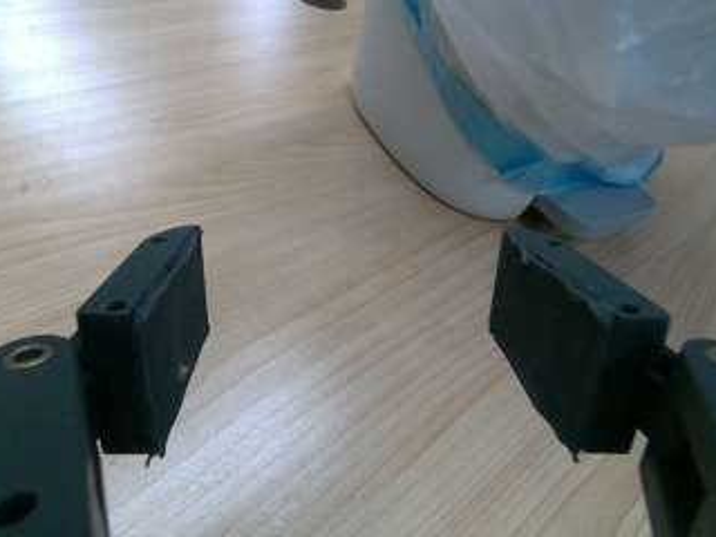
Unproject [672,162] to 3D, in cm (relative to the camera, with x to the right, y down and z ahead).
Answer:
(24.6, -8.4, 40.0)

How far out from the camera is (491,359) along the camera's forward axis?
0.749 feet

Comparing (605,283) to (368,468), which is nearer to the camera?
(605,283)

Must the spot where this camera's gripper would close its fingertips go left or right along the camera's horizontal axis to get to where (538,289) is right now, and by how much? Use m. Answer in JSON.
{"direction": "right", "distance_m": 0.033}

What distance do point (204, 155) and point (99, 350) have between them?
0.731 ft

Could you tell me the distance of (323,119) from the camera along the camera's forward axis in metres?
0.325

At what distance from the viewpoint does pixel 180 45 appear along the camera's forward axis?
34.6cm

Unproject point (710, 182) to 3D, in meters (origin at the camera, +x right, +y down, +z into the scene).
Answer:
(0.269, -0.066, 0.392)

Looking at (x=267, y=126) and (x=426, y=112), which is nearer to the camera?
(x=426, y=112)

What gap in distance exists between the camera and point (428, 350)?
0.733 ft

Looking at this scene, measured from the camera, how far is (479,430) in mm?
204

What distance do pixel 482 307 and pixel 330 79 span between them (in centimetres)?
21.4

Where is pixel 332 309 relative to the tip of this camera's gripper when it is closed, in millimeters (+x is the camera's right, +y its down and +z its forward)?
(-13, 17, 112)

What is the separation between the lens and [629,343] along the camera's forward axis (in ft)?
0.252

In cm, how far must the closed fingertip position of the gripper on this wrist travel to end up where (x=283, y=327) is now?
10.8

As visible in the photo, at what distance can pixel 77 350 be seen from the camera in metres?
0.071

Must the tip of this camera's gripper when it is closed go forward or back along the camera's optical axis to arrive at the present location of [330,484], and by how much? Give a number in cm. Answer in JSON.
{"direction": "forward", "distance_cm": 6.2}

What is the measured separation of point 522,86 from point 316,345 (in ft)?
0.459

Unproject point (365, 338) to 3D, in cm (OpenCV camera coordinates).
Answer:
(0.3, 3.1, 21.8)

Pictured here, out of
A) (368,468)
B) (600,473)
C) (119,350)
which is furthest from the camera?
(600,473)

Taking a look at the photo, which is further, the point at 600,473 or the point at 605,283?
the point at 600,473

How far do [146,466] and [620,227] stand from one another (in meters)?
0.264

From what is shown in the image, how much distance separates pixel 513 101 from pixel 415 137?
0.076 m

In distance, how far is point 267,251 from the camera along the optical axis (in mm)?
238

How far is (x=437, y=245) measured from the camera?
0.886ft

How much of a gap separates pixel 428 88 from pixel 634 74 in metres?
0.110

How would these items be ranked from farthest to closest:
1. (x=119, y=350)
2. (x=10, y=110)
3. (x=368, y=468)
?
(x=10, y=110), (x=368, y=468), (x=119, y=350)
